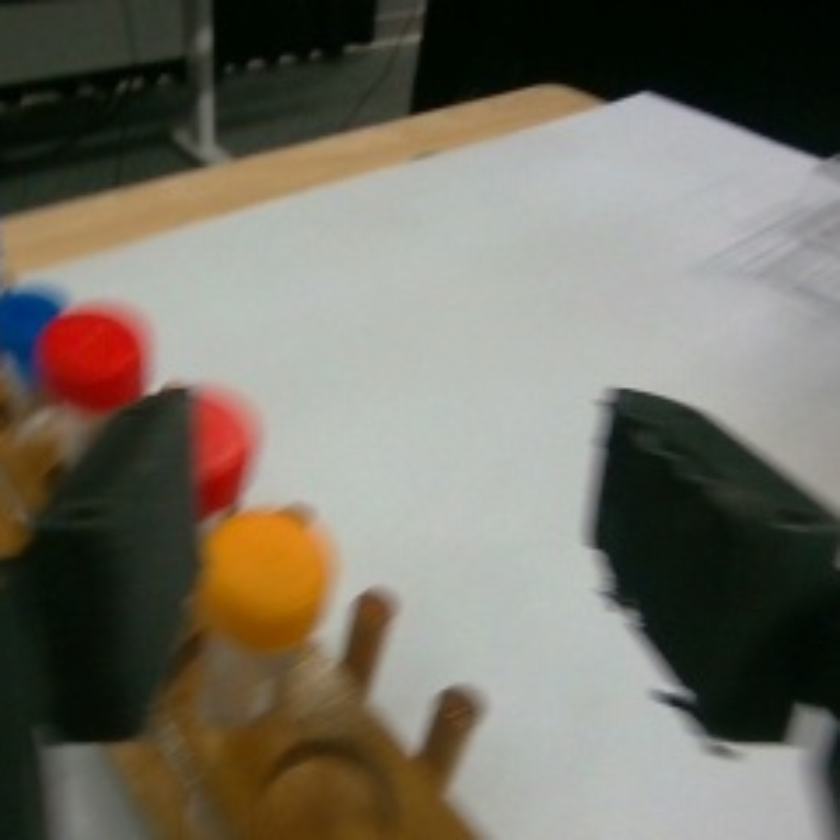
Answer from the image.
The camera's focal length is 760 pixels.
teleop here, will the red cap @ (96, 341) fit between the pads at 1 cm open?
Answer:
No
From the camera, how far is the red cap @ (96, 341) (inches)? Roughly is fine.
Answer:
6 in
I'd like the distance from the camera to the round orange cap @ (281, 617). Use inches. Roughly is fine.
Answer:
5 in
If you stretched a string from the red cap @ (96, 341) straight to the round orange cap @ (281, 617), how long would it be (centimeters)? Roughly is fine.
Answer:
7 cm
